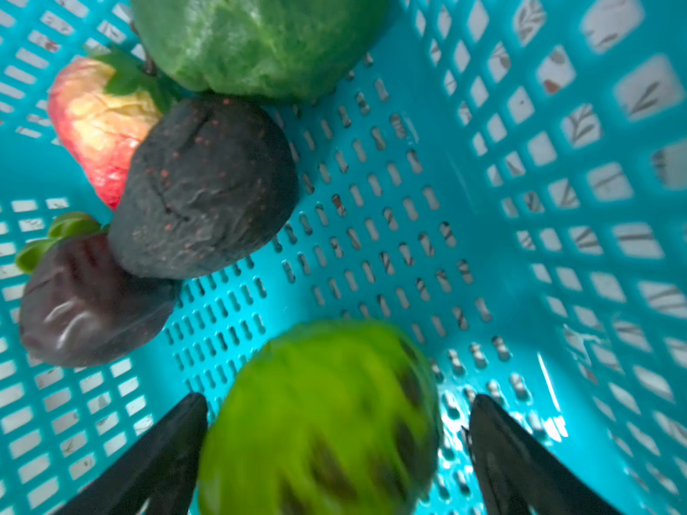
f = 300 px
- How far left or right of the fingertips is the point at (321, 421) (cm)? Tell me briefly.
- Close to 0.4cm left.
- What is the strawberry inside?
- a blue plastic basket
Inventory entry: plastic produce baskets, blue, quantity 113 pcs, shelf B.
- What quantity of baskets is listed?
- 113 pcs
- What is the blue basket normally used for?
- holding or carrying things
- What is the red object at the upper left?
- a toy strawberry
